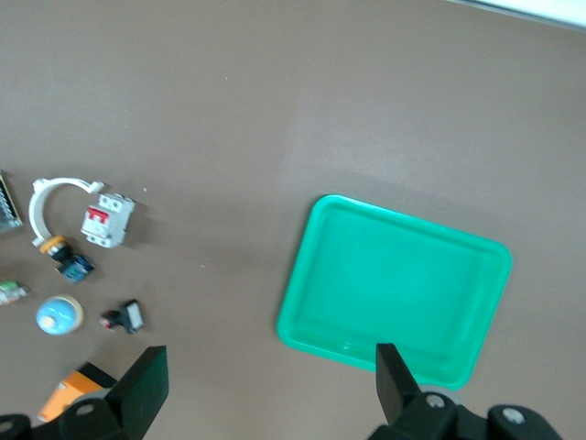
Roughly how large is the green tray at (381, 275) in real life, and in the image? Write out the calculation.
True size: about 33.1 cm
Opposite edges: (295, 265), (489, 323)
Size in the image = sqrt((489 - 295)^2 + (323 - 265)^2) = 202 px
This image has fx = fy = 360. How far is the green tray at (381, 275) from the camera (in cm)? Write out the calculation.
Distance = focal length * true size / size in the image = 360 * 33.1 / 202 = 59.0 cm
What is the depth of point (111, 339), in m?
0.616
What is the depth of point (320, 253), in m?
0.591
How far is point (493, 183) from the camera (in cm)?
57.2
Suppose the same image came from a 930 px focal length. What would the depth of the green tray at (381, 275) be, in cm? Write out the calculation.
Distance = focal length * true size / size in the image = 930 * 33.1 / 202 = 152.4 cm
